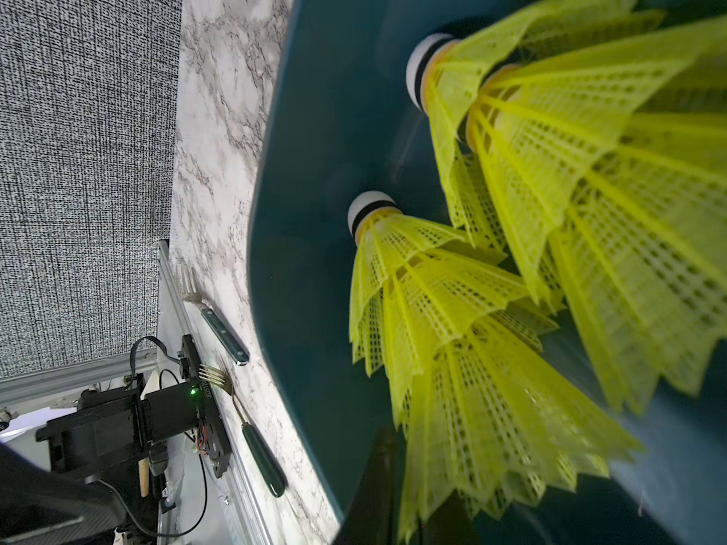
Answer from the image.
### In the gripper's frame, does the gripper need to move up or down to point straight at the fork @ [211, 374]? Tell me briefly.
You'd move down.

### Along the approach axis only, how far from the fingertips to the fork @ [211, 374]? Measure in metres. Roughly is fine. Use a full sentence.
Counting only the direction the gripper points, the fork @ [211, 374] is ahead of the jaw tips by 0.23 metres.

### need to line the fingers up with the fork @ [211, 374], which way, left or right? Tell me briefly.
The fork @ [211, 374] lies to the gripper's left.

